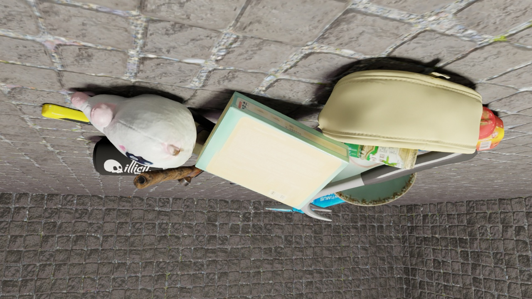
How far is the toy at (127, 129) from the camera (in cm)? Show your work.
Opposite edges: (74, 106), (189, 110)
Real size across the line of sight ≈ 16.6 cm
Size in pixels = √((189 - 74)² + (110 - 106)²) = 115 px
Focal length ≈ 380 px
Depth = focal length × real size / size in pixels = 380 × 16.6 / 115 = 54.9 cm
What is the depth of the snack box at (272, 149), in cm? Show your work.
Opposite edges: (215, 125), (330, 181)
Real size across the line of sight ≈ 19.7 cm
Size in pixels = √((330 - 215)² + (181 - 125)²) = 128 px
Depth = focal length × real size / size in pixels = 380 × 19.7 / 128 = 58.5 cm
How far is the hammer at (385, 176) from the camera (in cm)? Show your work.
Opposite edges: (322, 220), (477, 152)
Real size across the line of sight ≈ 28.8 cm
Size in pixels = √((477 - 322)² + (220 - 152)²) = 169 px
Depth = focal length × real size / size in pixels = 380 × 28.8 / 169 = 64.8 cm
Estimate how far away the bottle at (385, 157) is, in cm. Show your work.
Opposite edges: (349, 152), (416, 159)
Real size across the line of sight ≈ 10.5 cm
Size in pixels = √((416 - 349)² + (159 - 152)²) = 67 px
Depth = focal length × real size / size in pixels = 380 × 10.5 / 67 = 59.6 cm
